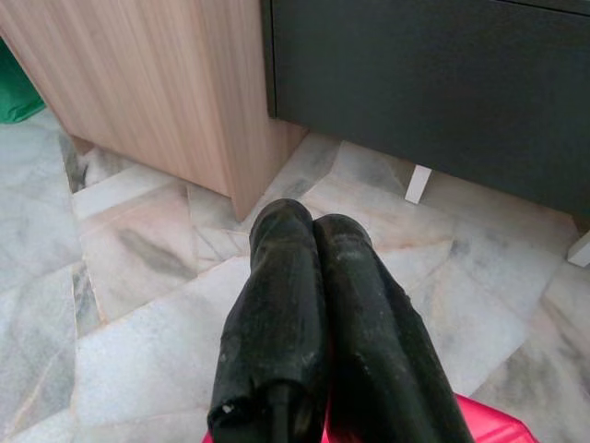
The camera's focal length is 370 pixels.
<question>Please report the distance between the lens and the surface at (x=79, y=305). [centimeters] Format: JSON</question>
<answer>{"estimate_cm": 83.5}</answer>
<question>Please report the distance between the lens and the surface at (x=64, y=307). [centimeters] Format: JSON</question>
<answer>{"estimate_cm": 83.2}</answer>
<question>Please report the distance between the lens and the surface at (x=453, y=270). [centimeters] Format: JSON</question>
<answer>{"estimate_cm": 87.5}</answer>
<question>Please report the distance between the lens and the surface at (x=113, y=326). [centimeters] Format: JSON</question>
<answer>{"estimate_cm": 80.5}</answer>
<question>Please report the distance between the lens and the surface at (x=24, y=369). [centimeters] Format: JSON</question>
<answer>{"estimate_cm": 75.4}</answer>
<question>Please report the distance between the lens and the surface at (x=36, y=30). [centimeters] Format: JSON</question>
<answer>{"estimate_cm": 76.0}</answer>
